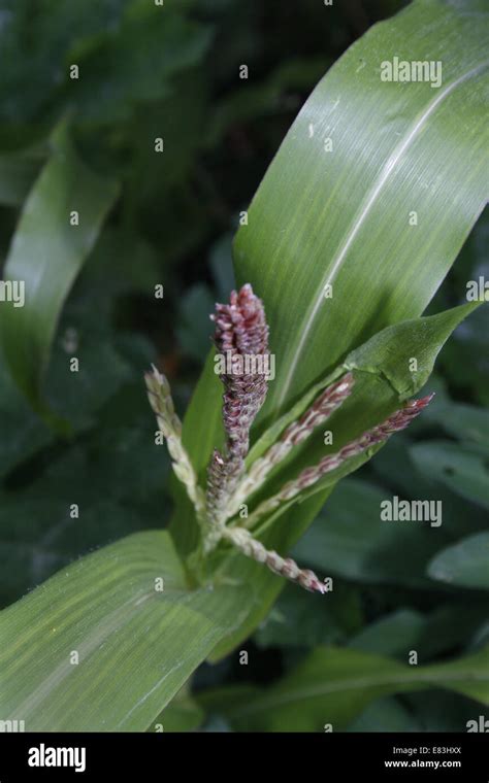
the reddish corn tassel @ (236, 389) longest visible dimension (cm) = 12
